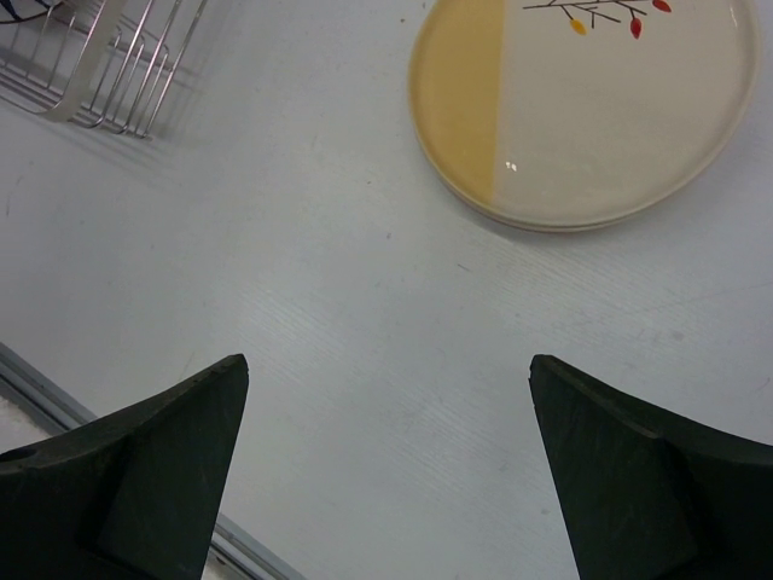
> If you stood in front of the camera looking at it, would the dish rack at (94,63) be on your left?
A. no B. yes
A
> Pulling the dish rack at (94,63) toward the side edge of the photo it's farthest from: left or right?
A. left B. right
B
